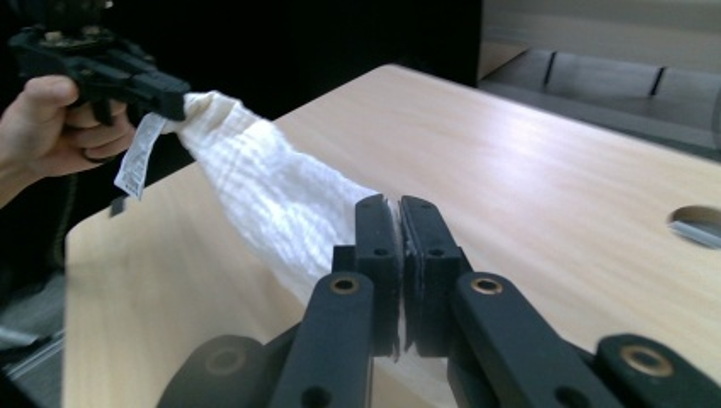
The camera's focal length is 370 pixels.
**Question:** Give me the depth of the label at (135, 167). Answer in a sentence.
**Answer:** From where the picture was taken, the label at (135, 167) is about 0.301m away.

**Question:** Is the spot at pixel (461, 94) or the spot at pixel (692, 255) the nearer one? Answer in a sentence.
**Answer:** Between the spot at pixel (461, 94) and the spot at pixel (692, 255), the one more in the foreground is the spot at pixel (692, 255).

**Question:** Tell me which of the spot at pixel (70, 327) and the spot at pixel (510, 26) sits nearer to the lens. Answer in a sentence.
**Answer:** Of the spot at pixel (510, 26) and the spot at pixel (70, 327), the one nearer the lens is the spot at pixel (70, 327).

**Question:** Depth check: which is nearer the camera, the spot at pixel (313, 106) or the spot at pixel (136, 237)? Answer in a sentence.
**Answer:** Between the spot at pixel (313, 106) and the spot at pixel (136, 237), the one closer to the camera is the spot at pixel (136, 237).

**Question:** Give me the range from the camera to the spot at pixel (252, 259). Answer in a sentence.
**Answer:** The scene depth at the spot at pixel (252, 259) is 0.401m.

